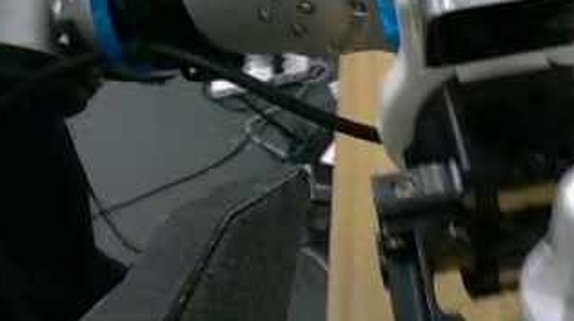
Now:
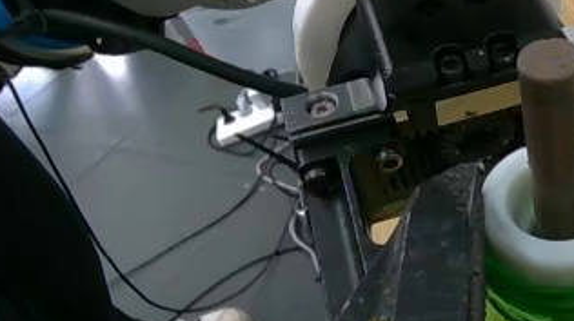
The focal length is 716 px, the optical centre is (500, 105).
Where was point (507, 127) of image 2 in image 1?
hidden
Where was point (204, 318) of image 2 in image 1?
hidden
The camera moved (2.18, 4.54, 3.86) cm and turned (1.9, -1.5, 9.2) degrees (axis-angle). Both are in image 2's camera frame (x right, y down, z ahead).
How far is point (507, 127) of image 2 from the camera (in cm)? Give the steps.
Match in image 1: hidden, so can't triangulate
Depth by eye ≈ 14.7 cm
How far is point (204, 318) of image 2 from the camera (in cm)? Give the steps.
Match in image 1: hidden, so can't triangulate
Depth by eye ≈ 114.7 cm
